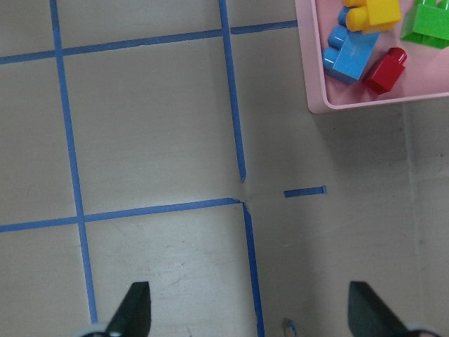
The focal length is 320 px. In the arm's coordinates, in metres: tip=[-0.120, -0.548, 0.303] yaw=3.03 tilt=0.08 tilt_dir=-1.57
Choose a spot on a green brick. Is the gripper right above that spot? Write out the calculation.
Green brick: at (426, 21)
Going straight down, the gripper lands at: (237, 203)
Error right in the image ~ 0.252 m
Error up in the image ~ 0.245 m
Image right, in the arm's axes = (cos(yaw), sin(yaw)) = (cos(3.03), sin(3.03)) = (-0.994, 0.111)
Image up, in the arm's axes = (-sin(yaw), cos(yaw)) = (-0.111, -0.994)
Move = error right * image right + error up * image up = 0.252 * (-0.994, 0.111) + 0.245 * (-0.111, -0.994) = (-0.278, -0.216) m
New position = tip + move = (-0.120, -0.548) + (-0.278, -0.216) = (-0.398, -0.764) m
Length of the move = sqrt((-0.278)**2 + (-0.216)**2) = 0.352 m
Lined up (within 0.02 m)? 0.352 >= 0.02, so no
